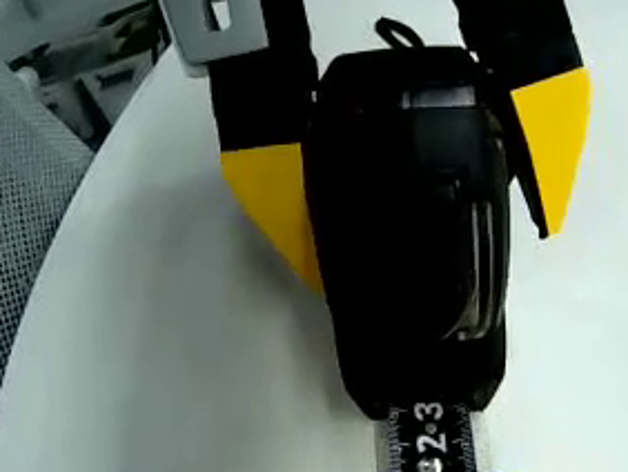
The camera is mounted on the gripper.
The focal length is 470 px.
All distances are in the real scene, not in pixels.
distance pixel 103,161 and pixel 141,141 Answer: roughly 2.8 cm
closer to camera: pixel 103,161 or pixel 181,1? Answer: pixel 181,1
Figure out whether pixel 141,141 or pixel 531,139 is nearer the camera. Answer: pixel 531,139
Report the depth value at pixel 564,335. Answer: roughly 14.3 cm
Which is nearer in depth, pixel 128,464 or pixel 624,87? Answer: pixel 128,464
So how far is pixel 128,464 from pixel 624,87? Answer: roughly 32.0 cm
